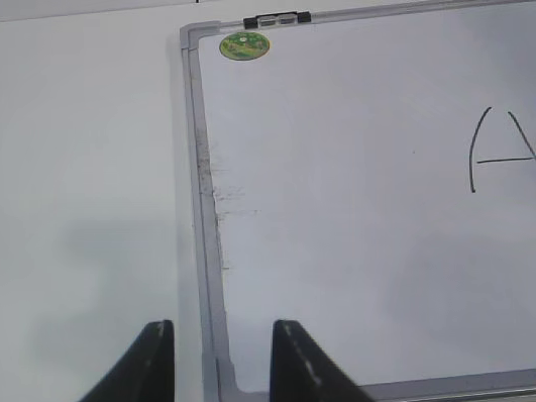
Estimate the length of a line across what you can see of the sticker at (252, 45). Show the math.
True size ~ 5.1 cm
Edge pixels: (220, 45), (270, 45)
Size in the image = 270 - 220 = 50 px
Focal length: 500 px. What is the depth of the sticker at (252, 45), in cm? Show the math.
Distance = focal length * true size / size in the image = 500 * 5.1 / 50 = 51.0 cm
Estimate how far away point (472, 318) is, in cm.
31.6
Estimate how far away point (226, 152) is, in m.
0.42
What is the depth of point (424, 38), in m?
0.49
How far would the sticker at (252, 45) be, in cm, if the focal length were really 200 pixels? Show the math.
Distance = focal length * true size / size in the image = 200 * 5.1 / 50 = 20.4 cm
